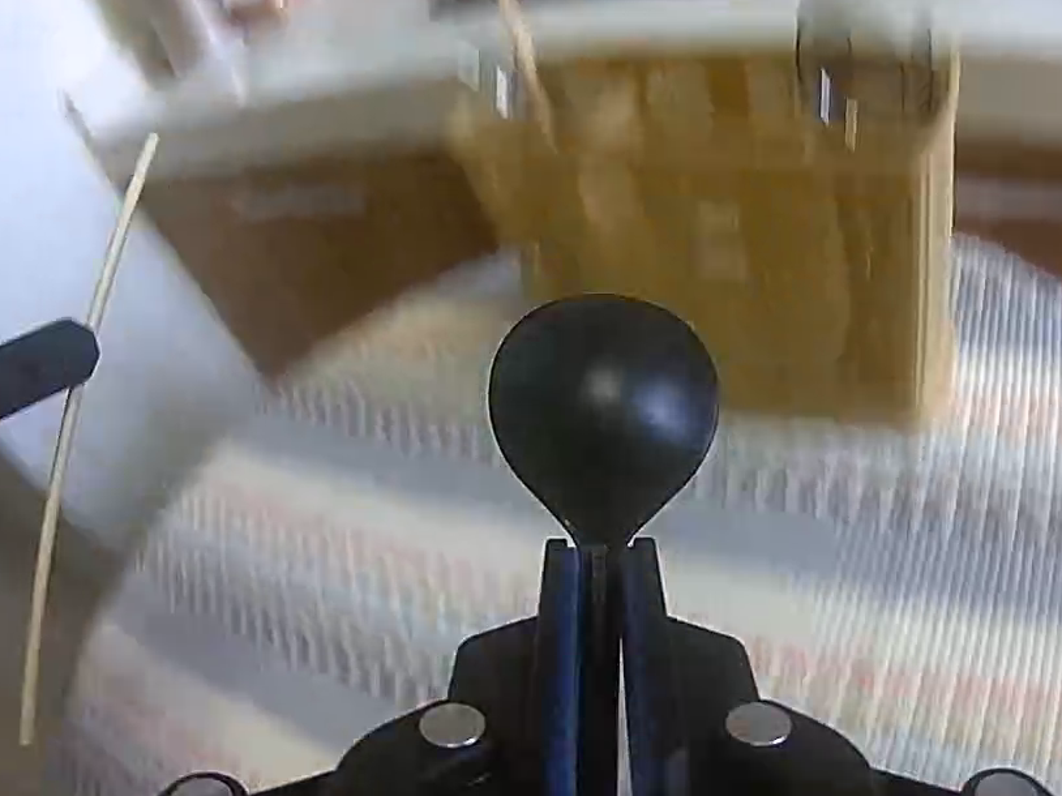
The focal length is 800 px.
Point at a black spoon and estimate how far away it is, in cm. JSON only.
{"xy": [600, 390], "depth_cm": 12.0}
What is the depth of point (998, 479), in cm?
29.2
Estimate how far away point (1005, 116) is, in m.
0.341
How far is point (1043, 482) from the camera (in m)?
0.284
